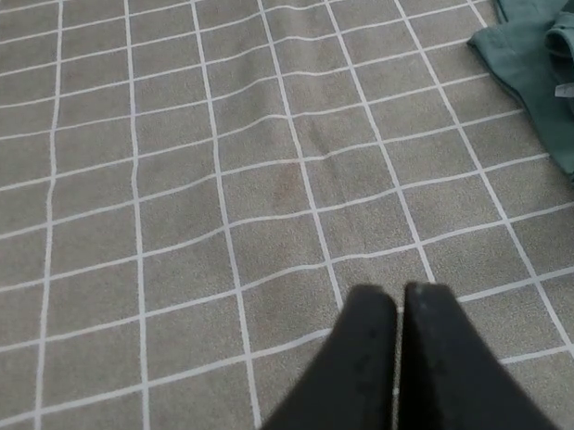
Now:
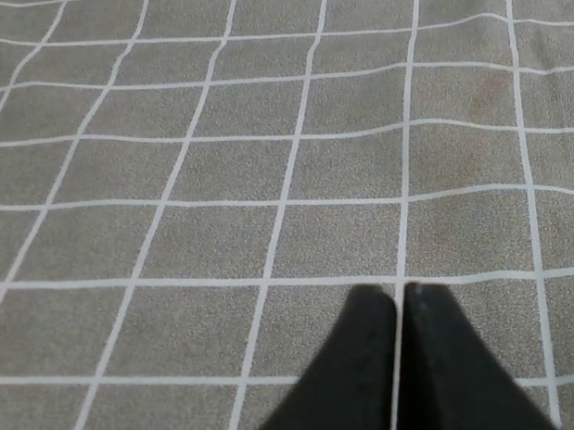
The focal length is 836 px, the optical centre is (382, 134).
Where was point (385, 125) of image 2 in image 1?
[210, 231]
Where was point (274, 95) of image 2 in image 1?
[111, 223]
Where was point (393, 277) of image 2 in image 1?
[242, 356]
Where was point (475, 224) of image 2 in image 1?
[293, 298]
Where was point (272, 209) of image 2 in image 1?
[135, 324]
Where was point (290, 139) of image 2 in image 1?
[135, 259]
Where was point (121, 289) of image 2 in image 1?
[31, 420]
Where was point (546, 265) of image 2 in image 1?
hidden
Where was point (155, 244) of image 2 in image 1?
[46, 377]
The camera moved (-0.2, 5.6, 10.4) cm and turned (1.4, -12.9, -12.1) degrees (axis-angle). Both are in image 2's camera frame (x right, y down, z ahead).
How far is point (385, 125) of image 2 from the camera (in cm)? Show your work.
In image 1: (210, 231)
Lens distortion: small
Without the rotation = (210, 231) rotated by (-1.4, 12.9, 12.1) degrees = (381, 231)
Parallax in y = 231 - 125 = 106 px
Pixels from centre = 231 - 134 = 97 px
Depth = (focal length · move down - pixels from centre · move ahead) / parallax = (836 · 5.6 - 97 · 10.4) / 106 = (4681.6 - 1008.8) / 106 = 3672.8 / 106 = 34.6 cm
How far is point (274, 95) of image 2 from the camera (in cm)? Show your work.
In image 1: (111, 223)
Lens distortion: small
Without the rotation = (111, 223) rotated by (-1.4, 12.9, 12.1) degrees = (292, 202)
Parallax in y = 202 - 95 = 107 px
Pixels from centre = 202 - 134 = 68 px
Depth = (focal length · move down - pixels from centre · move ahead) / parallax = (836 · 5.6 - 68 · 10.4) / 107 = (4681.6 - 707.2) / 107 = 3974.4 / 107 = 37.1 cm
